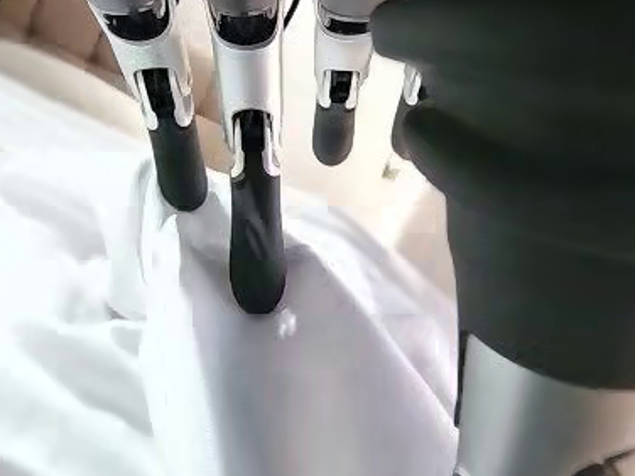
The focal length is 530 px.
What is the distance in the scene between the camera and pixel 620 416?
64mm

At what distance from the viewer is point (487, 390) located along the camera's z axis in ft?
0.230

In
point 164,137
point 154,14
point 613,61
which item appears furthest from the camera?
point 164,137

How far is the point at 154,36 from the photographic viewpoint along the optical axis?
11.8 centimetres

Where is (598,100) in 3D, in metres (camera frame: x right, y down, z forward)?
(0.025, -0.012, 0.048)

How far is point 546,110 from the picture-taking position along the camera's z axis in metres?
0.050

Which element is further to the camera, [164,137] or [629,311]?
[164,137]

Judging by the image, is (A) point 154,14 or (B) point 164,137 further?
(B) point 164,137

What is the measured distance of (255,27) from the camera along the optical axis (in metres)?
0.123

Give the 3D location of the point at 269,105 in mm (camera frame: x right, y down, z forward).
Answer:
(-12, -35, 139)

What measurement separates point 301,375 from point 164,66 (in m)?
0.082

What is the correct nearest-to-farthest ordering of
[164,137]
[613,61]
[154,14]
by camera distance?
1. [613,61]
2. [154,14]
3. [164,137]

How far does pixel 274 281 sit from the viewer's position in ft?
0.454

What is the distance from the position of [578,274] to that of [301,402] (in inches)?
3.07

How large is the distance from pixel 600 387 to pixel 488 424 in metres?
0.016

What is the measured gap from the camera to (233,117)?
13.6 centimetres

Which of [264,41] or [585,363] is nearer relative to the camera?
[585,363]

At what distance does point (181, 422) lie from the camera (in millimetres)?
107

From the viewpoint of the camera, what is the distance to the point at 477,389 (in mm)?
72

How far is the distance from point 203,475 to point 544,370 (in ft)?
0.227

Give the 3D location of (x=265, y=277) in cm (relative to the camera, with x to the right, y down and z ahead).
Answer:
(-1.3, 1.1, 13.7)
